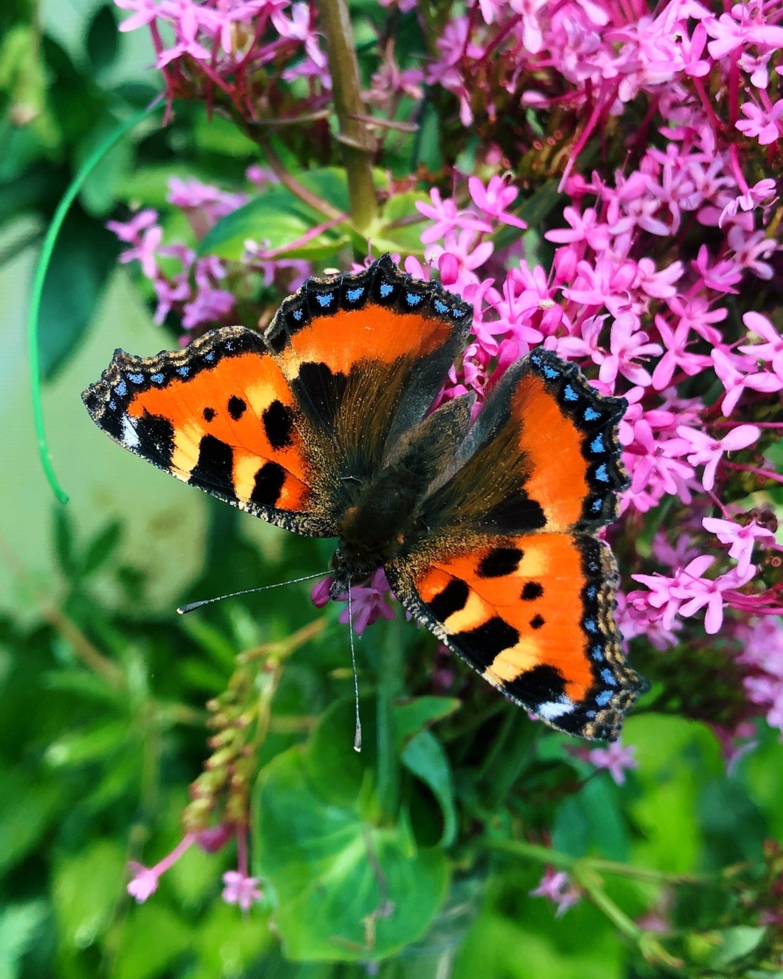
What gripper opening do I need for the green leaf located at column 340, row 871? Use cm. 2.1 cm
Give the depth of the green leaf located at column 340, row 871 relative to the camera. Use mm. 130 mm
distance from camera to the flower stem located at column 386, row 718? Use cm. 11.8 cm
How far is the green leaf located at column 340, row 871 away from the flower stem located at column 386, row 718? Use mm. 21 mm
